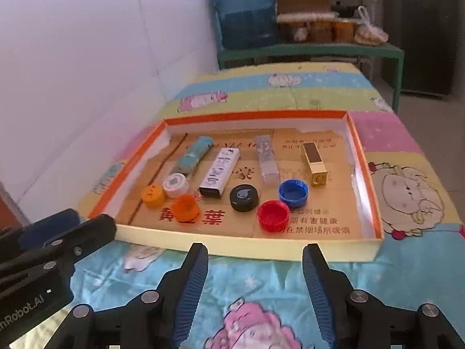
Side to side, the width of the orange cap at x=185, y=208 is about 1.1 inches.
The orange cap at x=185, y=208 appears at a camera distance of 9.9 inches.
